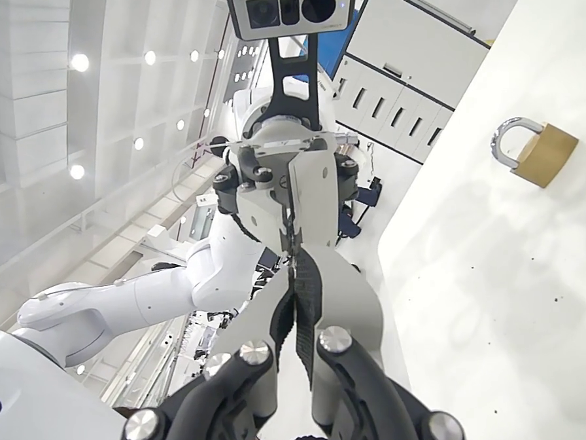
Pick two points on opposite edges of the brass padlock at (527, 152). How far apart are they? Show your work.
Real size: about 4.3 cm
Edges: (516, 174), (543, 124)
Size in pixels = sqrt((543 - 516)^2 + (174 - 124)^2) = 57 px
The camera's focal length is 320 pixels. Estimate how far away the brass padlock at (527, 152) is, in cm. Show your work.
Distance from the camera = focal length * real size / size in pixels = 320 * 4.3 / 57 = 24.1 cm
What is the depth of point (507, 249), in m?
0.28
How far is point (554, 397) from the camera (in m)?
0.19
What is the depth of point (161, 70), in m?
4.72
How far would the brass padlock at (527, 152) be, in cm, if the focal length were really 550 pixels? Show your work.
Distance from the camera = focal length * real size / size in pixels = 550 * 4.3 / 57 = 41.5 cm
